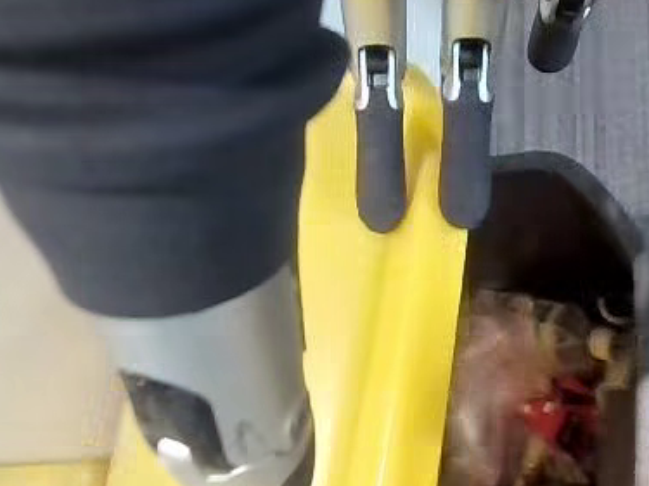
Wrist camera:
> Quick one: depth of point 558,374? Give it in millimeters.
Around 480mm
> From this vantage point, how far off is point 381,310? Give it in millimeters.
Around 155mm
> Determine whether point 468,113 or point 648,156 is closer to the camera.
Point 468,113
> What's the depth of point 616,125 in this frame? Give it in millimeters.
Around 604mm
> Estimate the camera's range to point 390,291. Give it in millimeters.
Around 154mm
